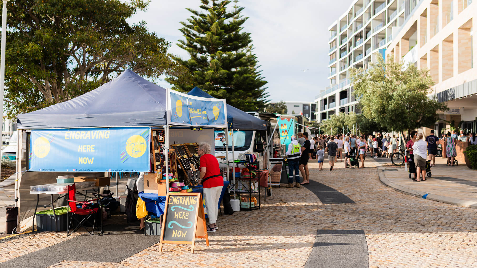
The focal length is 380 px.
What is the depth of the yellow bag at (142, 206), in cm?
680.9
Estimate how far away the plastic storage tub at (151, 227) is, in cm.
675.8
